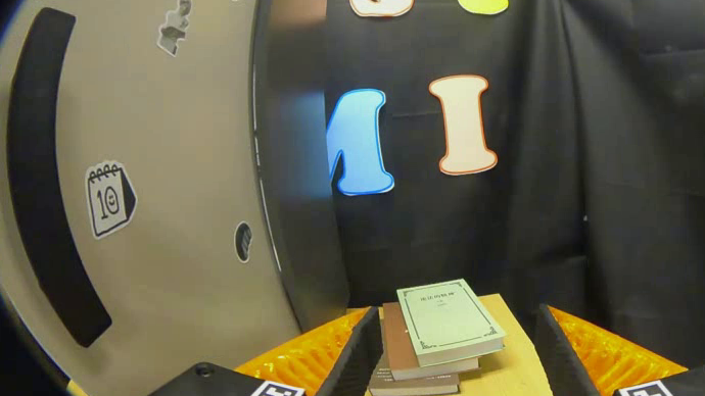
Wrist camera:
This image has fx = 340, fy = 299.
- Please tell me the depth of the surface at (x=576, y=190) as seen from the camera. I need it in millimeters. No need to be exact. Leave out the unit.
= 759
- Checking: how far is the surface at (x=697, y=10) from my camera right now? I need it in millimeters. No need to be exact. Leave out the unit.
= 296
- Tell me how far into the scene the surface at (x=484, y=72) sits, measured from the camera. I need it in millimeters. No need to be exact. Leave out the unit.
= 805
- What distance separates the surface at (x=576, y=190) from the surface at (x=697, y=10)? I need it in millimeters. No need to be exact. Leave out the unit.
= 684
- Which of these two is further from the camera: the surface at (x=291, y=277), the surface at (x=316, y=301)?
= surface at (x=316, y=301)
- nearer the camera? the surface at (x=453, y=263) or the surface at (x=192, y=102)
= surface at (x=192, y=102)
